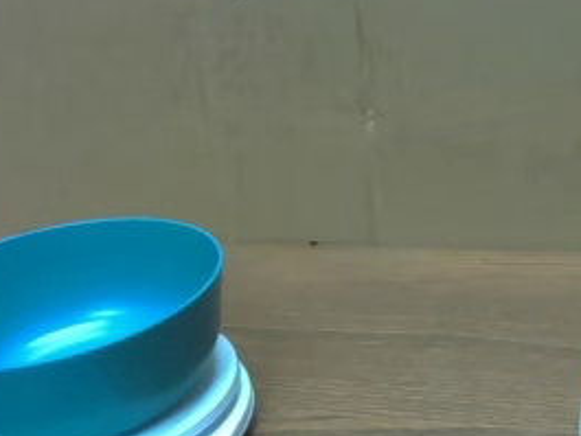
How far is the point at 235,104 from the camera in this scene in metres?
0.65

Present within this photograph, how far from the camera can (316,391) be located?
1.461 feet

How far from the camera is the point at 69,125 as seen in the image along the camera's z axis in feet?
2.34

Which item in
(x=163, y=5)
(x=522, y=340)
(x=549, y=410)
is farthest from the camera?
(x=163, y=5)

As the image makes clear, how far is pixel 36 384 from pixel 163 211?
0.40 meters

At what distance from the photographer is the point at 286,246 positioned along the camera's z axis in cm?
67.4

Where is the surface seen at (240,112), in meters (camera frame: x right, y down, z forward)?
(-0.040, -0.090, 0.648)

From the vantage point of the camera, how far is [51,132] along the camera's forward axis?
2.367 feet

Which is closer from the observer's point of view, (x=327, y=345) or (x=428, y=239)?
(x=327, y=345)

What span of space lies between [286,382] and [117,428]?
0.14 m

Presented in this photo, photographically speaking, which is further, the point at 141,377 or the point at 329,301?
the point at 329,301

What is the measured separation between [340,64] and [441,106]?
90 mm

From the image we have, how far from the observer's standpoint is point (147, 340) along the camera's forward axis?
0.34 m

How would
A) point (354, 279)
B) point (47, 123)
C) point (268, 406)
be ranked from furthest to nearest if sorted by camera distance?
point (47, 123)
point (354, 279)
point (268, 406)

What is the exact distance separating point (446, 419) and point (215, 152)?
35.7 cm

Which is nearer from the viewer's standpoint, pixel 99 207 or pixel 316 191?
pixel 316 191

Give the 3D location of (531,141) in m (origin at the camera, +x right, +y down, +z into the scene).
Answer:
(0.197, -0.063, 0.566)

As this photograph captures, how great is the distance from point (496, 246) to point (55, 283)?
35.3cm

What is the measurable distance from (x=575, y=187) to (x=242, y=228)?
307 millimetres

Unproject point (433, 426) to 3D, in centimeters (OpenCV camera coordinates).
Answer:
(8.2, 12.0, 39.5)

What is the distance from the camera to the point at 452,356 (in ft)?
1.51

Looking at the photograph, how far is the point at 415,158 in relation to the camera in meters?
0.61

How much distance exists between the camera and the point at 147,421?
357 millimetres
